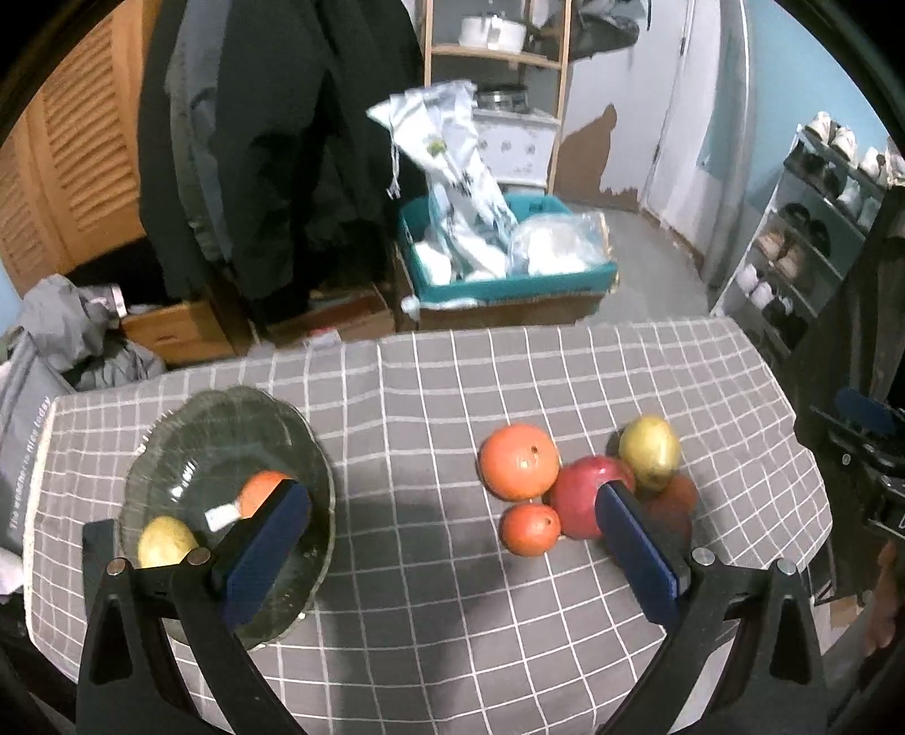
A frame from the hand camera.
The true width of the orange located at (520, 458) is 6.5 cm.
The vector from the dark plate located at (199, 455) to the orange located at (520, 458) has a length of 32.1 cm.
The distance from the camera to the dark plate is 29.1 cm.
